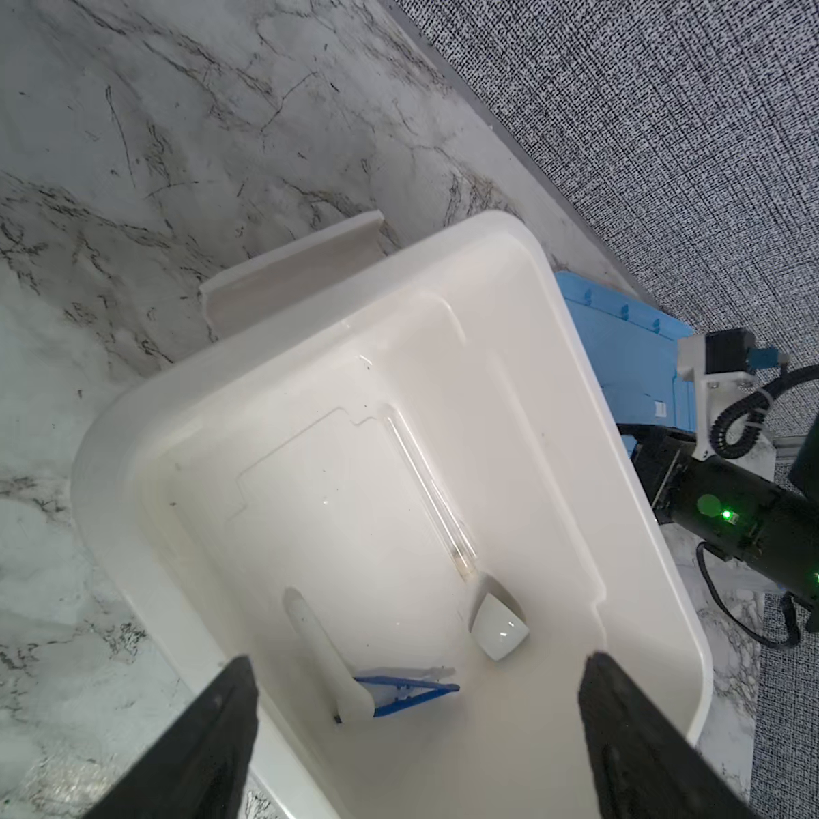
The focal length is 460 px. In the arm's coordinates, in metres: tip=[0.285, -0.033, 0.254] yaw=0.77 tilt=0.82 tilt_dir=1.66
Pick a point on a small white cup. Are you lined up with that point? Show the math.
Small white cup: pixel (498, 628)
Where the gripper would land if it went straight down: (196, 552)
Gap right in the image ≈ 0.237 m
Gap up in the image ≈ -0.073 m
Image right, in the arm's axes = (cos(yaw), sin(yaw)) = (cos(0.77), sin(0.77)) = (0.718, 0.696)
Image up, in the arm's axes = (-sin(yaw), cos(yaw)) = (-0.696, 0.718)
Move = gap right × image right + gap up × image up = 0.237 × (0.718, 0.696) + (-0.073) × (-0.696, 0.718) = (0.221, 0.113) m
Target = tip + move = (0.285, -0.033) + (0.221, 0.113) = (0.506, 0.080) m
Length of the move = √(0.221² + 0.113²) = 0.248 m
Lined up (within 0.02 m)? 0.248 ≥ 0.02, so no
